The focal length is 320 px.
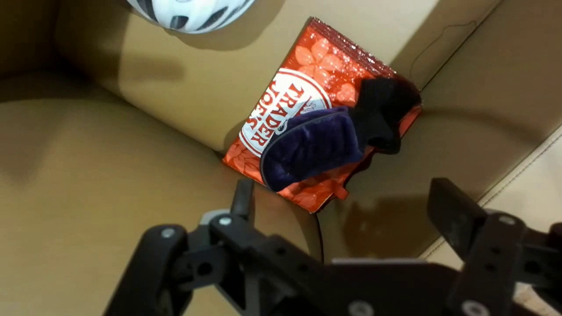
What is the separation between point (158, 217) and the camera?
1.398 ft

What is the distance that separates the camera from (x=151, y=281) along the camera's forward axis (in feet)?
0.284

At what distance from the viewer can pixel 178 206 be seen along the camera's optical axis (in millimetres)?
454

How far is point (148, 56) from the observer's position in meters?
0.498

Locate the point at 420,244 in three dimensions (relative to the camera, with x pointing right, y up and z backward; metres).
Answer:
(0.161, -0.101, -0.377)

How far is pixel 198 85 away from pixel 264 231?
254mm

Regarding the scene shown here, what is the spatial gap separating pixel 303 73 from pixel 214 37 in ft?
0.474

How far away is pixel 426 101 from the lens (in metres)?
0.490

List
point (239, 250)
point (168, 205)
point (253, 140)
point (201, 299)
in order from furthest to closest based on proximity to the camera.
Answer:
point (253, 140)
point (168, 205)
point (201, 299)
point (239, 250)

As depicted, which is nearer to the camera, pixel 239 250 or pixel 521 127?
pixel 239 250

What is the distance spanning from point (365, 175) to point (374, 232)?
0.117m

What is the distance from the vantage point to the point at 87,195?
15.56 inches

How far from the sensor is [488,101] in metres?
0.376

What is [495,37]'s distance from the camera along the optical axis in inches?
16.45

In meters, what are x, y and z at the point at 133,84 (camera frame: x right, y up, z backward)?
(-0.241, 0.121, -0.521)

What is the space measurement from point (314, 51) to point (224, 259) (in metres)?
0.397

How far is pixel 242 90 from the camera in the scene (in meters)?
0.514

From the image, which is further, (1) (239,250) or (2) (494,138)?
(2) (494,138)

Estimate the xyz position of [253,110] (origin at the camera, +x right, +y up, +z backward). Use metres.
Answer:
(-0.047, 0.077, -0.518)

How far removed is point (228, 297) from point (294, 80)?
40.5 cm

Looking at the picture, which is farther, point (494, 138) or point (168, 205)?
point (168, 205)

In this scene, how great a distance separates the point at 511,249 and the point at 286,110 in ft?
1.402

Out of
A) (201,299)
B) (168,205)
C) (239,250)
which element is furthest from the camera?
(168,205)
